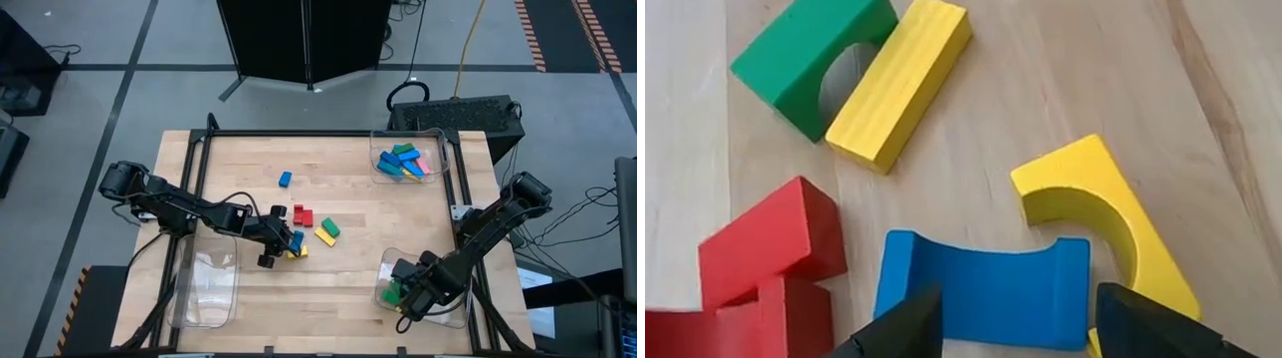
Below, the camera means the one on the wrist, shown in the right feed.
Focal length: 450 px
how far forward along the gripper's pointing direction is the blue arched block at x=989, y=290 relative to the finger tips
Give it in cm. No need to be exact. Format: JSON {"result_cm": 3}
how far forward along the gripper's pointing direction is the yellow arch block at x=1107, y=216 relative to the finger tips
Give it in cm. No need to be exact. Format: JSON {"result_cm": 3}
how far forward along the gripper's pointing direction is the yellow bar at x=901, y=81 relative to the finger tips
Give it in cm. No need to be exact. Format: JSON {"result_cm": 8}
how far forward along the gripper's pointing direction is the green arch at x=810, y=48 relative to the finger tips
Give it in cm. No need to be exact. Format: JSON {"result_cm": 8}
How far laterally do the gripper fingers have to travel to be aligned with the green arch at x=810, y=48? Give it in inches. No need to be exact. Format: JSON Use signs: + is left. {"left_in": 3}
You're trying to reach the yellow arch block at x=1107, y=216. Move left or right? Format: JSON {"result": "right"}
